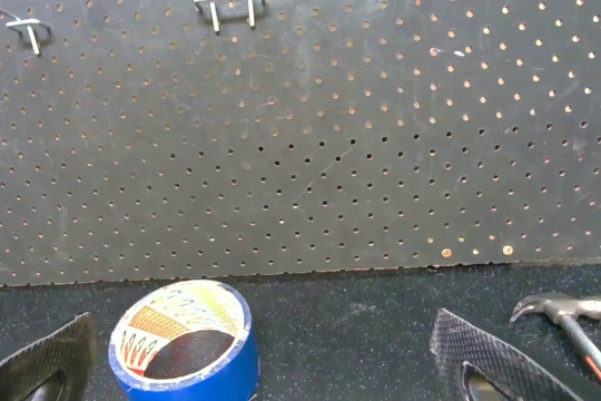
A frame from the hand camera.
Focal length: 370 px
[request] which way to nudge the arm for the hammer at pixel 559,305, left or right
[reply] right
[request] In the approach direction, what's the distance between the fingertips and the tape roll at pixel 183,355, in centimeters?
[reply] 11.3
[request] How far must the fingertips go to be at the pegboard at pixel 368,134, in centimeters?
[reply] 23.4
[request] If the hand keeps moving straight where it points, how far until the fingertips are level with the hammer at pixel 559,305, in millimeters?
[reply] 127
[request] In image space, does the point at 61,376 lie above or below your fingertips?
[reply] below
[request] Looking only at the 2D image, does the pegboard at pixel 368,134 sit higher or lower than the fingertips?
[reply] higher
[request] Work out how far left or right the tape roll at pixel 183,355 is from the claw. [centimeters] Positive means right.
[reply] -6.4
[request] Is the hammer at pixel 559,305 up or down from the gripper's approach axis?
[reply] down
